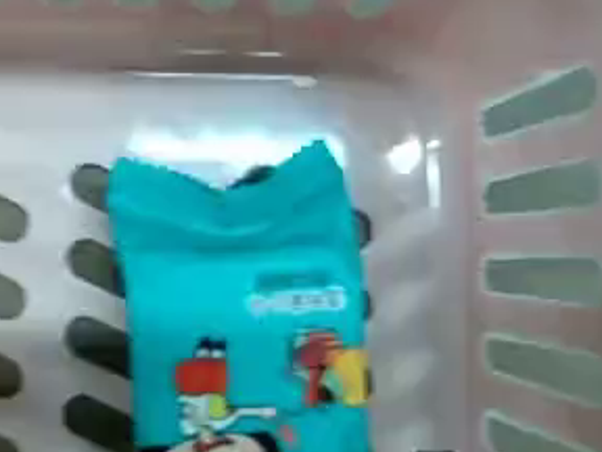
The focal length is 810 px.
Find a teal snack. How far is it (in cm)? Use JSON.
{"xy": [260, 381], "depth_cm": 15.6}
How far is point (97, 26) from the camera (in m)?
0.184
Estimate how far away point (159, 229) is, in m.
0.165
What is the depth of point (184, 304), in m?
0.158
